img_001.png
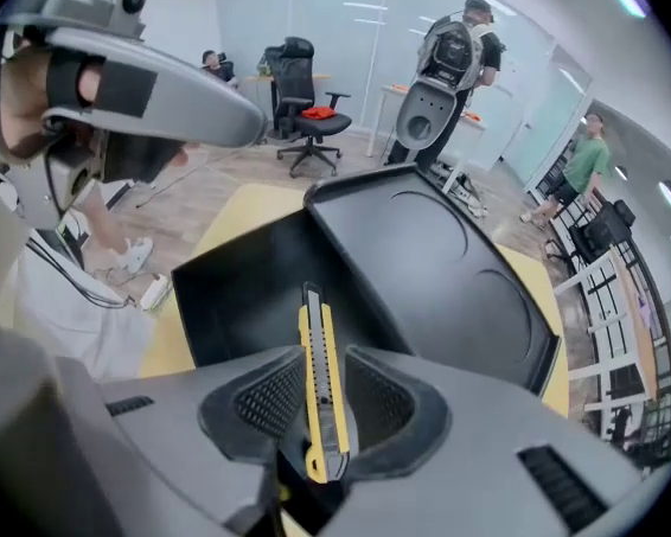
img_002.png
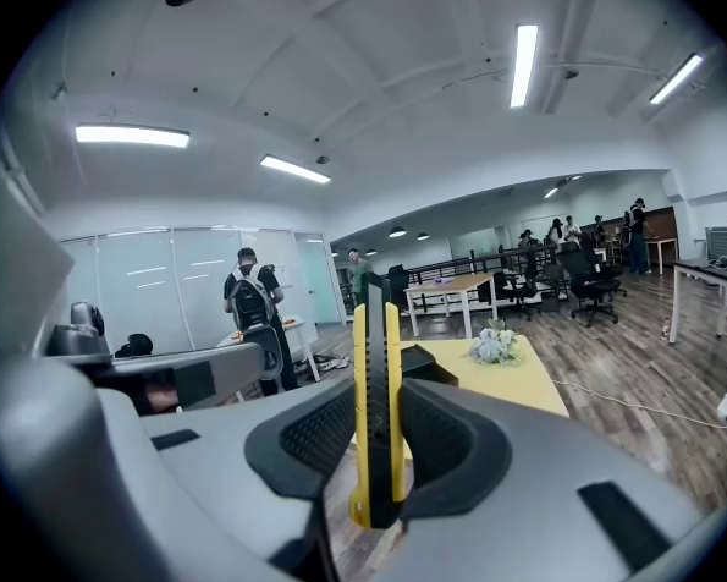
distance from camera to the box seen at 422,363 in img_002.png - 499 millimetres
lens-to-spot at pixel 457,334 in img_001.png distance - 100 millimetres
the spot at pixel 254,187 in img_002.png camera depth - 2992 millimetres
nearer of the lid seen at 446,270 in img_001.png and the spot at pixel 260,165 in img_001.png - the lid seen at 446,270 in img_001.png
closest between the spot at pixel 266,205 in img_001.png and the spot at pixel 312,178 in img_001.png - the spot at pixel 266,205 in img_001.png
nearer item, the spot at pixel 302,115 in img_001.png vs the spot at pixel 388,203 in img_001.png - the spot at pixel 388,203 in img_001.png
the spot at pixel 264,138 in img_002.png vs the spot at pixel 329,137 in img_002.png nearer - the spot at pixel 264,138 in img_002.png
